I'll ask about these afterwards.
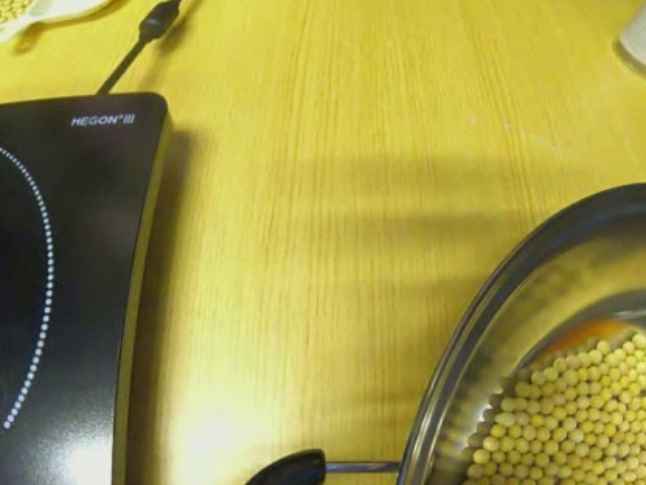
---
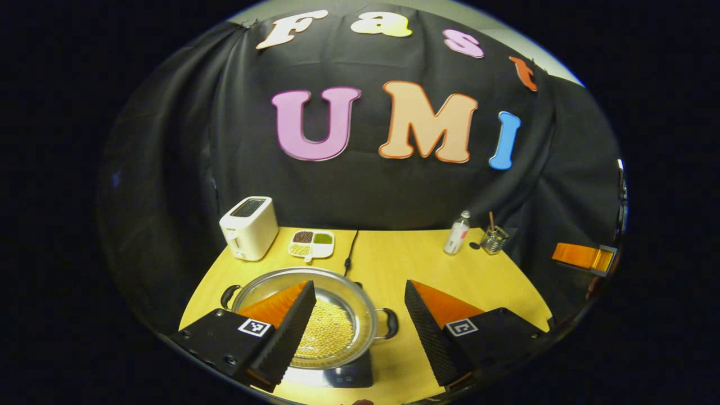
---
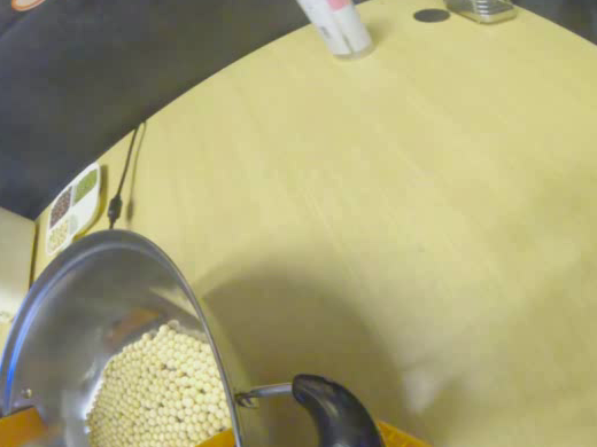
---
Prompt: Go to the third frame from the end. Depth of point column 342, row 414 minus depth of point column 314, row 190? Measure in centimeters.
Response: -5.6 centimetres

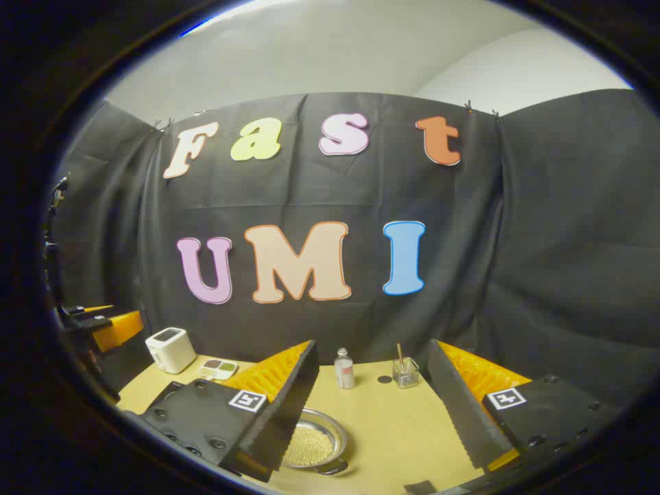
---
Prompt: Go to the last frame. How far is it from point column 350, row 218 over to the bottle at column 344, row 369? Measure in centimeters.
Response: 58.5 centimetres

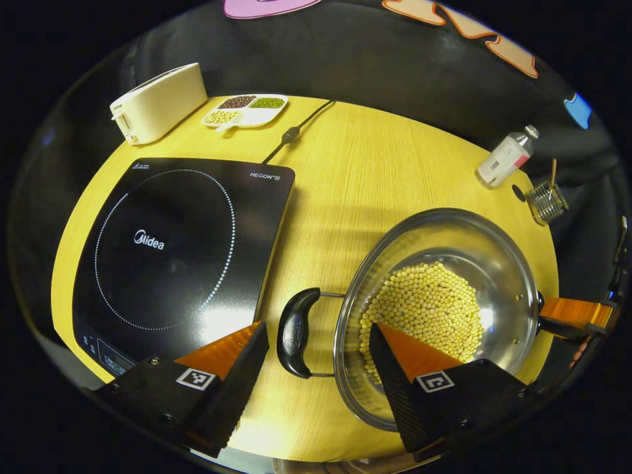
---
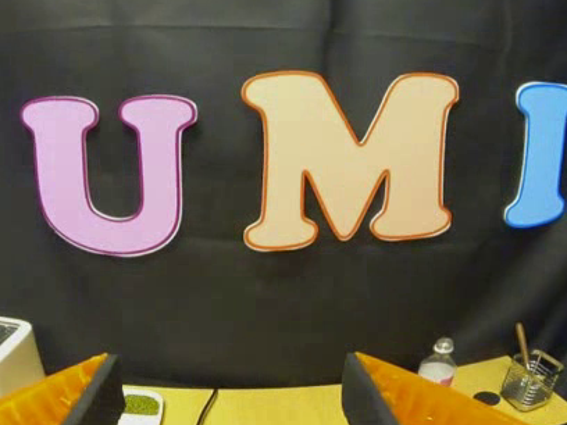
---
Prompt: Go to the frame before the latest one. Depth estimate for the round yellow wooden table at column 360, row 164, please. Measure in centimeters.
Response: 30.5 centimetres

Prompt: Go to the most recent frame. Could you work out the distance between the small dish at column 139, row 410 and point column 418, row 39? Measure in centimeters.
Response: 86.6 centimetres

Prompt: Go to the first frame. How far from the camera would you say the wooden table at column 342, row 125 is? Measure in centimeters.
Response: 29.2 centimetres

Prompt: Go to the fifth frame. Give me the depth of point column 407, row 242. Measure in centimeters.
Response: 19.8 centimetres

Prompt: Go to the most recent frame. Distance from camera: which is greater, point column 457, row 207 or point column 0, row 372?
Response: Point column 457, row 207

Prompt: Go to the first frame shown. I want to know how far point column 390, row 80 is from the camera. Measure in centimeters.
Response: 31.4 centimetres

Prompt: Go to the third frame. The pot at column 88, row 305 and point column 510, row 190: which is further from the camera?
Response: Point column 510, row 190

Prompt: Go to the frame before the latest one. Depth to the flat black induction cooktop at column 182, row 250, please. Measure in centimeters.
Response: 16.9 centimetres

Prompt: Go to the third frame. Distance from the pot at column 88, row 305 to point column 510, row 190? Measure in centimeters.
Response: 35.0 centimetres

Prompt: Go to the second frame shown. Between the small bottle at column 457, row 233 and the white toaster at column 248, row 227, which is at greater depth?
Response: The small bottle

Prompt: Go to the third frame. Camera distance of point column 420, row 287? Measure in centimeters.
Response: 27.1 centimetres

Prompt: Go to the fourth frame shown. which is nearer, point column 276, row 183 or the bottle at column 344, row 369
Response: The bottle at column 344, row 369

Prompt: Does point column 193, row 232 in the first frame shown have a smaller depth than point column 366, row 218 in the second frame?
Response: Yes

